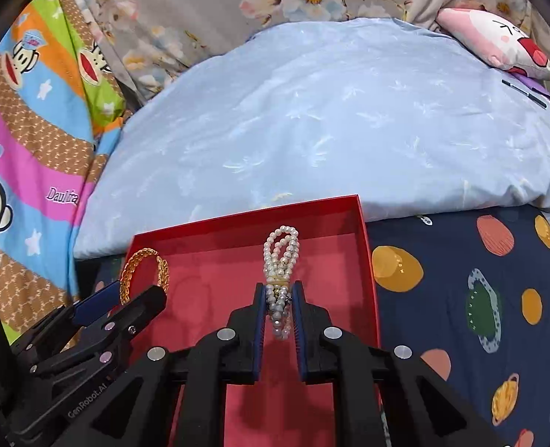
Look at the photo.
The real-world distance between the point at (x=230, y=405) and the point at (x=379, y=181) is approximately 22.9 cm.
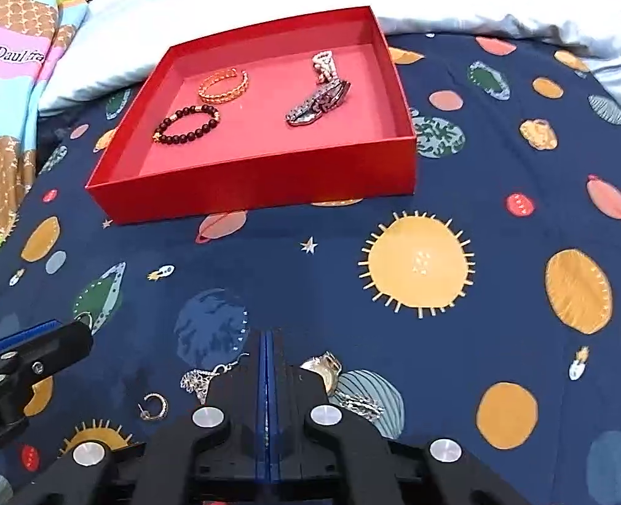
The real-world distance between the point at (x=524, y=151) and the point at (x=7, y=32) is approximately 82.2 cm.
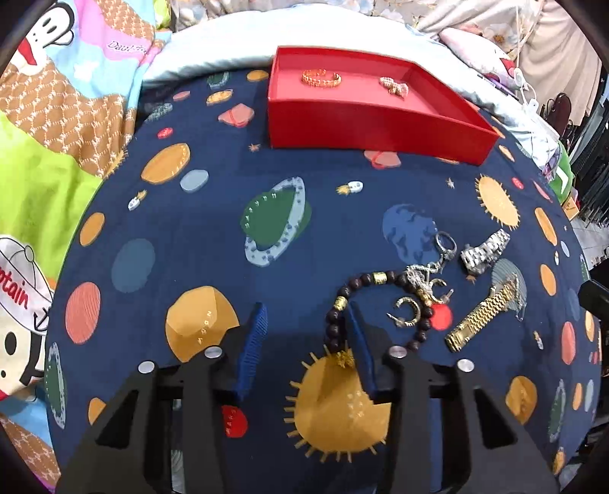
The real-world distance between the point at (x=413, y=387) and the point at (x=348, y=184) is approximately 14.8 cm.
